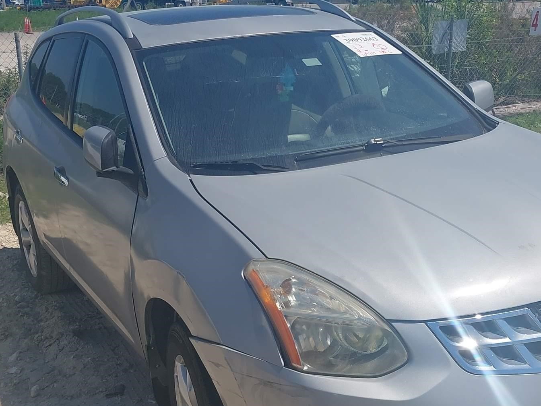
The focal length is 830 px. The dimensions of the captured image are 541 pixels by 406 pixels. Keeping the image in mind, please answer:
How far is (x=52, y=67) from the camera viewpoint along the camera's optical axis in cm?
514

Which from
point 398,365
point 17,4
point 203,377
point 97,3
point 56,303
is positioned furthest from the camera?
point 17,4

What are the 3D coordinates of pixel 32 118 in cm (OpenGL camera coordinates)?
(-146, 51, -529)

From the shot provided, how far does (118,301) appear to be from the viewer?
149 inches

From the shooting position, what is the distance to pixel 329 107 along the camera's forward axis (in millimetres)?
3867

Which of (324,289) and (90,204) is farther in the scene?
(90,204)

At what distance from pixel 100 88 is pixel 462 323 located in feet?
7.81

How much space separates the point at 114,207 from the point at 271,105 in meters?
0.82

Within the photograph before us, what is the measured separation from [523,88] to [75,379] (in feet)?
36.9

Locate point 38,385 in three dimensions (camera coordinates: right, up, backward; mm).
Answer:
(-1259, -994, -4575)

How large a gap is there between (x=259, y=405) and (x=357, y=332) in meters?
0.39

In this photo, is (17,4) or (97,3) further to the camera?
(17,4)

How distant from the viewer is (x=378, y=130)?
3.80 m

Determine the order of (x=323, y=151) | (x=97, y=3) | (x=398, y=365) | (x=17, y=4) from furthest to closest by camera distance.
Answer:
(x=17, y=4)
(x=97, y=3)
(x=323, y=151)
(x=398, y=365)

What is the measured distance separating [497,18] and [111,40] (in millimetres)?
11342

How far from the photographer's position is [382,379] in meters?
2.43

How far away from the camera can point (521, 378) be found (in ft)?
7.96

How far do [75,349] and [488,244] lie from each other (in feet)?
9.80

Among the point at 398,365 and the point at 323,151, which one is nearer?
the point at 398,365

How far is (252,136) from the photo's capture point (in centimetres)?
361

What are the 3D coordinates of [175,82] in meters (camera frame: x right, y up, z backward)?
(-0.42, 0.54, -3.80)

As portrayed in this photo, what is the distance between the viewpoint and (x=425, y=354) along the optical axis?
2432 mm

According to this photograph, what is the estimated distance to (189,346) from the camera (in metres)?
2.96
